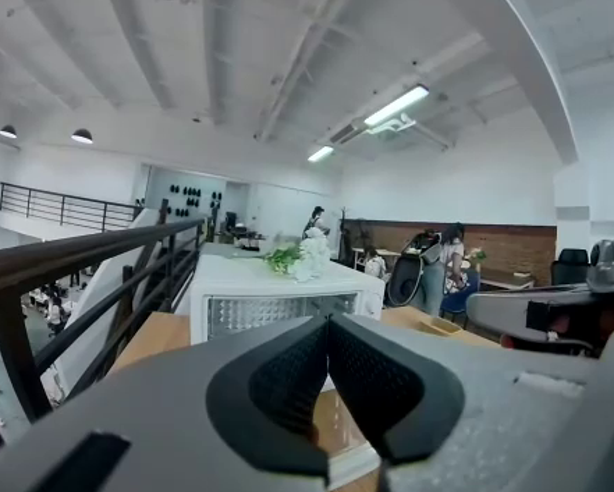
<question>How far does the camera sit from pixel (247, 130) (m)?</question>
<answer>5.22 meters</answer>
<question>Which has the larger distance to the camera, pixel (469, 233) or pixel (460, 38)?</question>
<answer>pixel (469, 233)</answer>
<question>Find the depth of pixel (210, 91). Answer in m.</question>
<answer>3.39 meters</answer>
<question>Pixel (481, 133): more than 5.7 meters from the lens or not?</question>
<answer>no</answer>
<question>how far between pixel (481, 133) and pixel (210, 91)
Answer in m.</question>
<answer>5.09 meters</answer>
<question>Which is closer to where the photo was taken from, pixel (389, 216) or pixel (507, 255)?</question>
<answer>pixel (507, 255)</answer>
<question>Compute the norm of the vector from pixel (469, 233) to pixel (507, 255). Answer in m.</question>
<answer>0.68 meters</answer>
